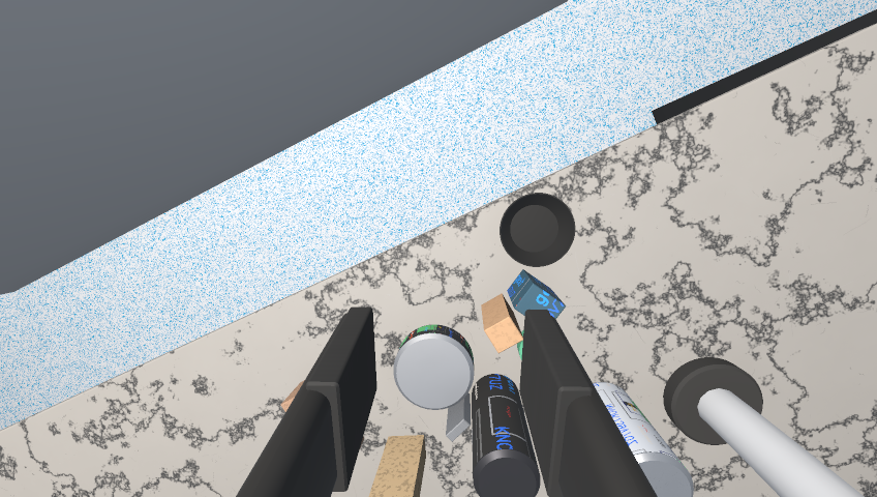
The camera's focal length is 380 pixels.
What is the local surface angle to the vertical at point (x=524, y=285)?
1°.

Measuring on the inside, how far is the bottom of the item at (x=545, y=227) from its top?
1.8 cm.

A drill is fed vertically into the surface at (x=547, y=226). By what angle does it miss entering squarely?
0°.

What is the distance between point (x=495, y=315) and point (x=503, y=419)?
9.1 cm.

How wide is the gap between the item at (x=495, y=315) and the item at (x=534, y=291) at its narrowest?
0.6 cm.

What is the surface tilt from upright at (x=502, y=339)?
90°.

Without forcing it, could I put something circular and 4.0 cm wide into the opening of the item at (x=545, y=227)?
Yes.

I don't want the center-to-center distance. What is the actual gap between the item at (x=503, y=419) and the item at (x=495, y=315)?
5.6 cm.

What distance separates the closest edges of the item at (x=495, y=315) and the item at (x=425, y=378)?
3.4 cm.

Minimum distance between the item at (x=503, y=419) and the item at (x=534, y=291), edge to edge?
8.1 cm.

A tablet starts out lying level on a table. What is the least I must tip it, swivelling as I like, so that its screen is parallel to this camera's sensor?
9°.

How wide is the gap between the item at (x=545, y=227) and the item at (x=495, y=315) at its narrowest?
4.0 cm.

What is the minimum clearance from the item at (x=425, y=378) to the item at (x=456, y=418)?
0.4 cm.

